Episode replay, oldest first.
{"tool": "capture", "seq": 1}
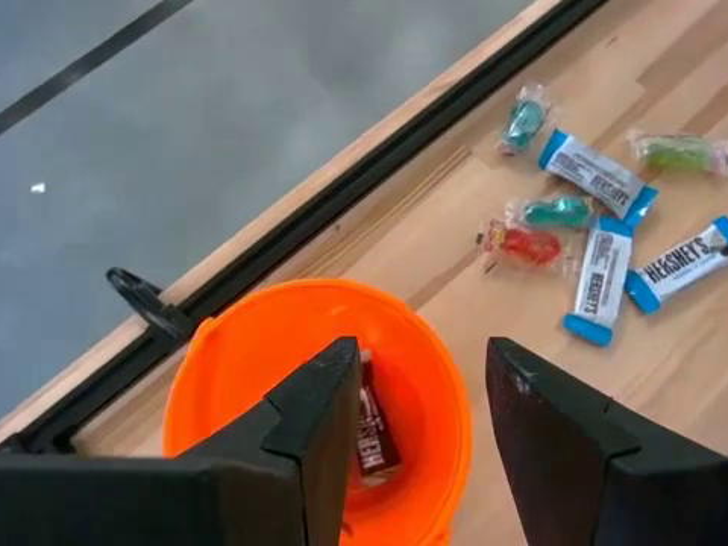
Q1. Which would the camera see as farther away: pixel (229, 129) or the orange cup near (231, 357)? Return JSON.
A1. {"estimate": "pixel (229, 129)"}

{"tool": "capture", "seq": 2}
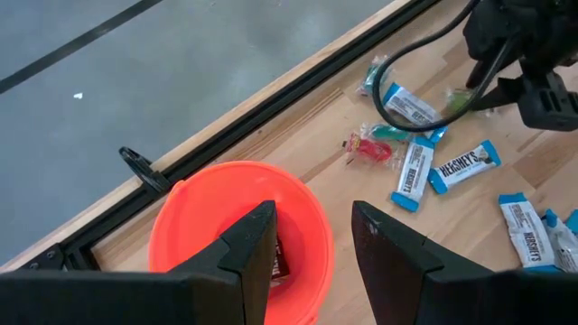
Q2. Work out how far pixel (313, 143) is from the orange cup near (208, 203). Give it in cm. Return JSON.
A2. {"estimate_cm": 16.5}

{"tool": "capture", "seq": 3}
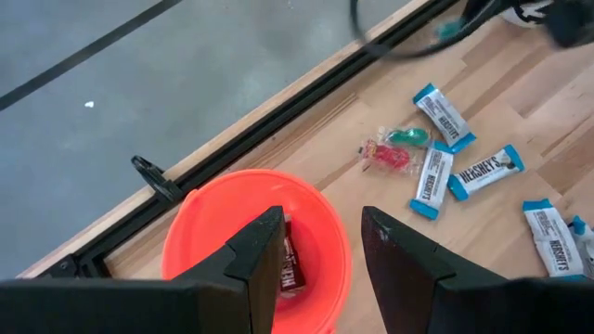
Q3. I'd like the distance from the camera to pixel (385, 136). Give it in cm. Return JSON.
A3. {"estimate_cm": 37.9}

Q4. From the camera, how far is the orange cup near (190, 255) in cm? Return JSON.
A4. {"estimate_cm": 26.7}

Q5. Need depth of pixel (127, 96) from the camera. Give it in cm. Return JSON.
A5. {"estimate_cm": 143.5}

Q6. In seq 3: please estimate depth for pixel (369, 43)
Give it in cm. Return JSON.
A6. {"estimate_cm": 40.5}

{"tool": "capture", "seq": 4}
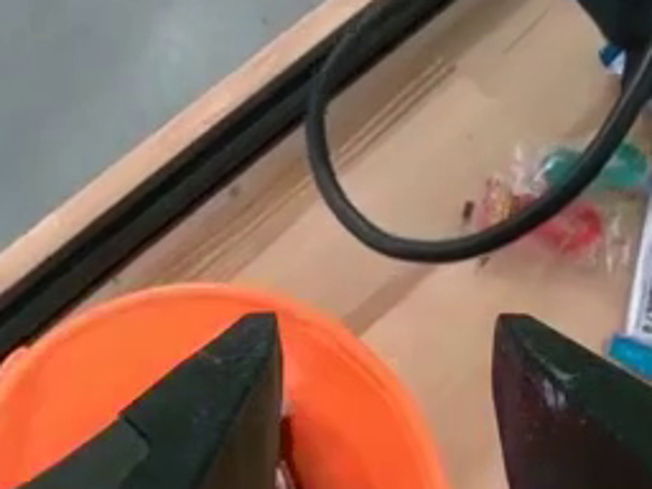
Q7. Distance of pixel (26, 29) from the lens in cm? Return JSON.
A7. {"estimate_cm": 144.5}

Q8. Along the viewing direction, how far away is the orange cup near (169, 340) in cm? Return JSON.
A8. {"estimate_cm": 26.5}

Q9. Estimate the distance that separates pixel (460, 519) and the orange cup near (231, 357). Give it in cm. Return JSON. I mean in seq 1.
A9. {"estimate_cm": 18.4}

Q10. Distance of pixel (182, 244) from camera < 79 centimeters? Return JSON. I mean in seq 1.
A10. {"estimate": false}

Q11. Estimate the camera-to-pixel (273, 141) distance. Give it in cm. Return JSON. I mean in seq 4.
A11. {"estimate_cm": 39.7}

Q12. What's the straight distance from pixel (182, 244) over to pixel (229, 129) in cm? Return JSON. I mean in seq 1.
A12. {"estimate_cm": 37.1}

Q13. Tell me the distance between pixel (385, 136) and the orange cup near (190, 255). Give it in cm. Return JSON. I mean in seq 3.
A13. {"estimate_cm": 26.2}

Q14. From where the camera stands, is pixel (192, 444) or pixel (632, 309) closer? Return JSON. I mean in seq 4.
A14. {"estimate": "pixel (192, 444)"}

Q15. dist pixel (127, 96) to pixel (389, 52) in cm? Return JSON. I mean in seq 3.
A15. {"estimate_cm": 140.6}

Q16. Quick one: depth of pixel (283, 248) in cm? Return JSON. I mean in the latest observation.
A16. {"estimate_cm": 38.2}

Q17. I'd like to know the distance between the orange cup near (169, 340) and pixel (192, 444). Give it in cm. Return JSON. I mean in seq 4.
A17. {"estimate_cm": 19.9}

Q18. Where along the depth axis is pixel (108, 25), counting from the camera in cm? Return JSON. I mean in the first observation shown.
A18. {"estimate_cm": 164.4}

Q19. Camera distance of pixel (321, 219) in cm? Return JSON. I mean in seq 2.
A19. {"estimate_cm": 23.6}

